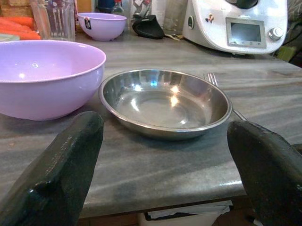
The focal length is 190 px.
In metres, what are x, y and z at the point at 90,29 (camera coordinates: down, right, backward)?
(-0.225, -0.166, -0.516)

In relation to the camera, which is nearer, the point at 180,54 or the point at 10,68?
the point at 10,68

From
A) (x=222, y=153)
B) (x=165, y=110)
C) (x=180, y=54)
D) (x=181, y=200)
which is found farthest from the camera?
(x=180, y=54)

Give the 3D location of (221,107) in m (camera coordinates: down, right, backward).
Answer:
(-0.006, 0.087, -0.237)

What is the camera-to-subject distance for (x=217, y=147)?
0.207 metres

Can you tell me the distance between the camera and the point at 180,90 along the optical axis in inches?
11.08

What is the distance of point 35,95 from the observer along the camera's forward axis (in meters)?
0.162

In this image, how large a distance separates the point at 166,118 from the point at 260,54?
20.26 inches

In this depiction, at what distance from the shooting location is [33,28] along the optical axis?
533 mm

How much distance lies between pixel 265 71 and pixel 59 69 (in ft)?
1.464

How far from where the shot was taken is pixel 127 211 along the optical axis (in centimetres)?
15.0

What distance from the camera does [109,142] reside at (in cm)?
19.6

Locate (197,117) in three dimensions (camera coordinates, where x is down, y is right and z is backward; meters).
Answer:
(0.006, 0.058, -0.243)

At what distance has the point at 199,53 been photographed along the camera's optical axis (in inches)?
20.98

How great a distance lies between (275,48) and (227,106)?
0.449 metres

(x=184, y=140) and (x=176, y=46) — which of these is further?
(x=176, y=46)

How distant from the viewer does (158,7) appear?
0.647 metres

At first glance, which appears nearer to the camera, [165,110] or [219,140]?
[219,140]

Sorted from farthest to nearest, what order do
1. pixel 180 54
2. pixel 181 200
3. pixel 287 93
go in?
pixel 180 54 > pixel 287 93 > pixel 181 200

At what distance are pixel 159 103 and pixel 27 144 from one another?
0.520 ft

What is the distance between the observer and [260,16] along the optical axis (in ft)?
1.788

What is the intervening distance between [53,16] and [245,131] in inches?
15.92

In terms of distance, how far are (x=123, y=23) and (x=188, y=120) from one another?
0.426m
